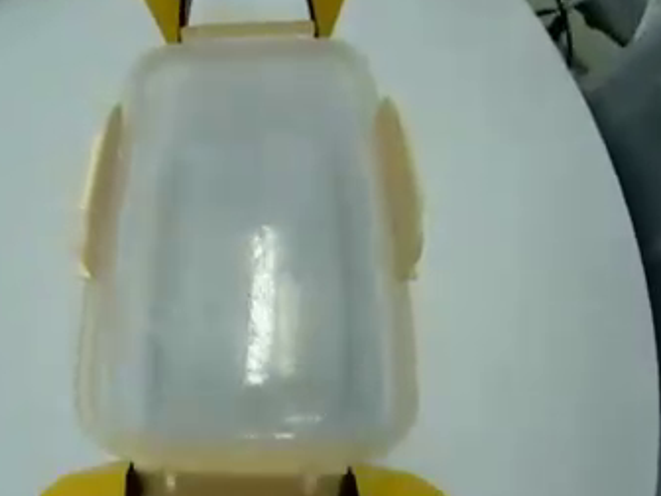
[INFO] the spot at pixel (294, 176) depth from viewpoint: 0.226 m
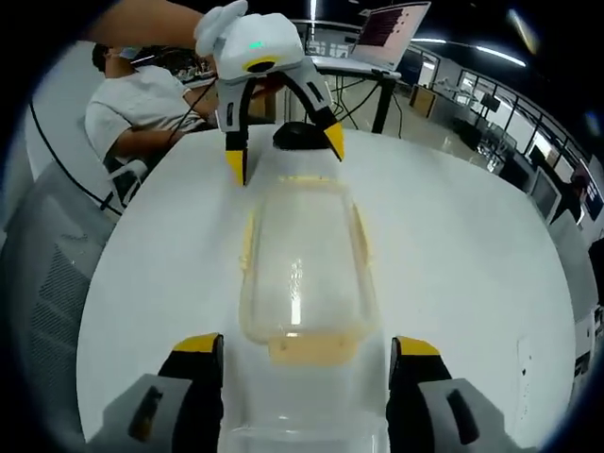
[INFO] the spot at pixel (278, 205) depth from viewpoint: 0.222 m
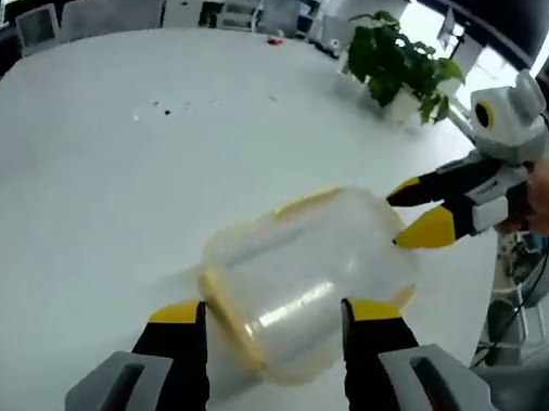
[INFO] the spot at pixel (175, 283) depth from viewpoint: 0.175 m
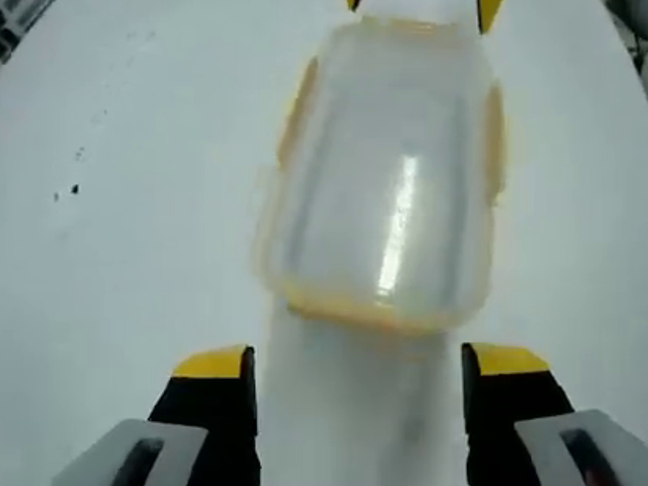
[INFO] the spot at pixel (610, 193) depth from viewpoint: 0.199 m
